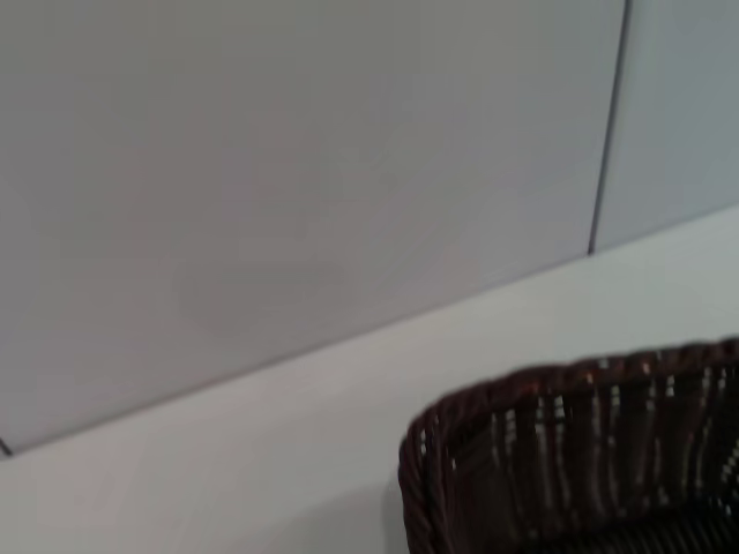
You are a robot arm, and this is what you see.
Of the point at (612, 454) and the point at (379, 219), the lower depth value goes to the point at (612, 454).
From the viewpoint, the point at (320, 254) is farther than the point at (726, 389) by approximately 10.0 centimetres.
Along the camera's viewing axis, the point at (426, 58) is 48.4 centimetres out.
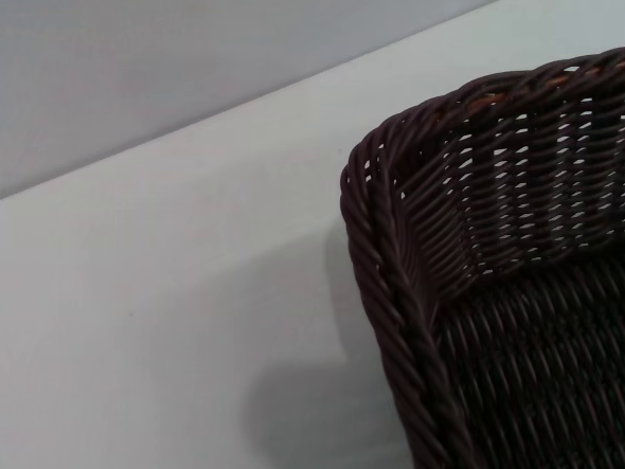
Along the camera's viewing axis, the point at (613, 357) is 40.0 centimetres out.
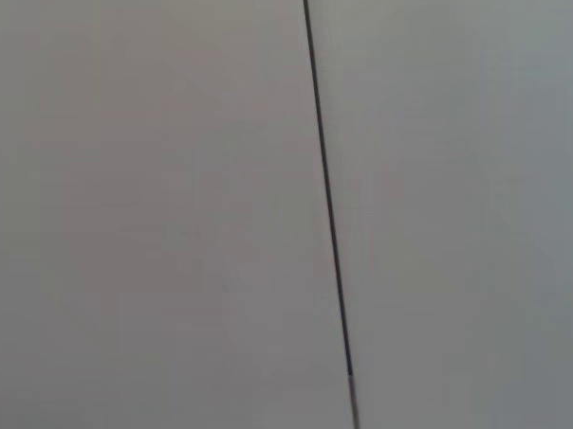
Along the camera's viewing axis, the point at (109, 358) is 44.6 centimetres out.
